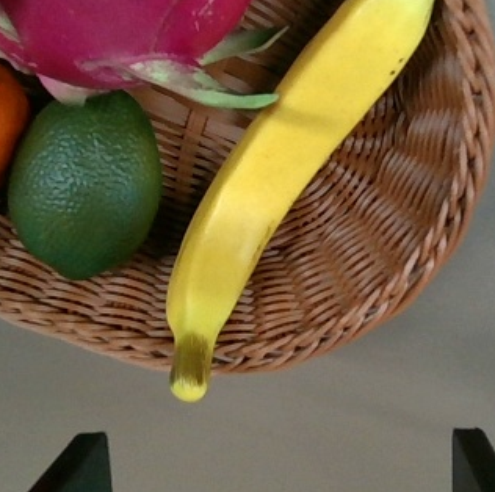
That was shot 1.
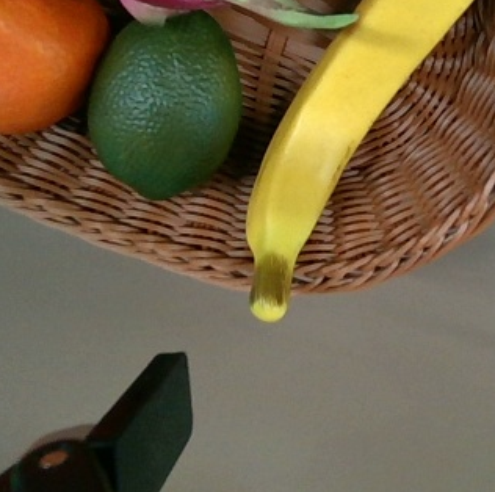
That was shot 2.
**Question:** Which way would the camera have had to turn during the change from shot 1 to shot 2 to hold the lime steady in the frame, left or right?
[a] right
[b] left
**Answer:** a

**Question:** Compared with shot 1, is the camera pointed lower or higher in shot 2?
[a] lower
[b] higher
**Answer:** a

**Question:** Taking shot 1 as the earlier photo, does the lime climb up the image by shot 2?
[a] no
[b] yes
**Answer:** b

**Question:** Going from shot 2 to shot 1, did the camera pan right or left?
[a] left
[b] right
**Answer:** b

